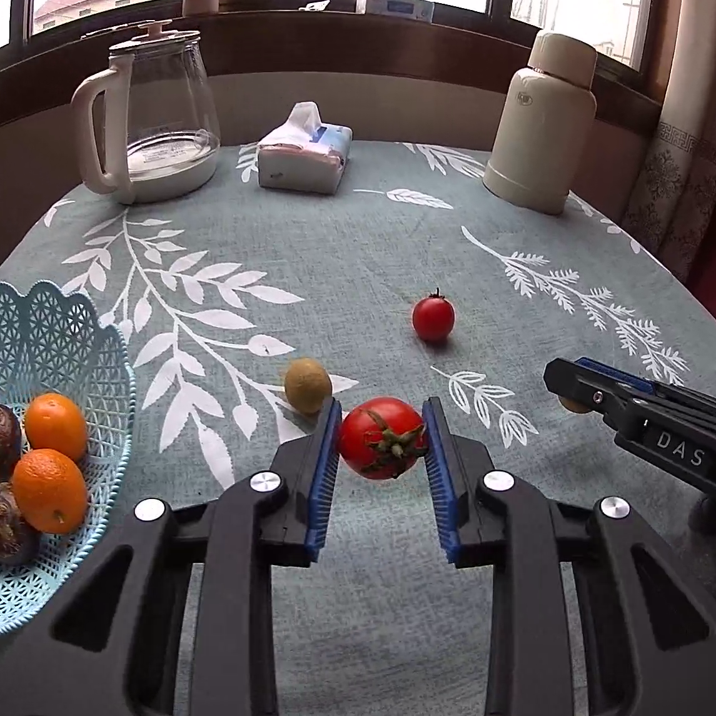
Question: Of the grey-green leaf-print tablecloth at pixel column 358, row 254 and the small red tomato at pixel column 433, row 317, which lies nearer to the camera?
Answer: The small red tomato.

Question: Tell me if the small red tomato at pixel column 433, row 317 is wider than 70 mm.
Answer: No.

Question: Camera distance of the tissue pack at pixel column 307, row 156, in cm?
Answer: Approximately 38.8 cm.

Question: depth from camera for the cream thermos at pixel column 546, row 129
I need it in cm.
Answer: Approximately 41.0 cm.

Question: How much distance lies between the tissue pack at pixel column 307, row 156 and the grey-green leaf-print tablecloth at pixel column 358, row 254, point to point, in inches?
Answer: Approximately 5.9 in.

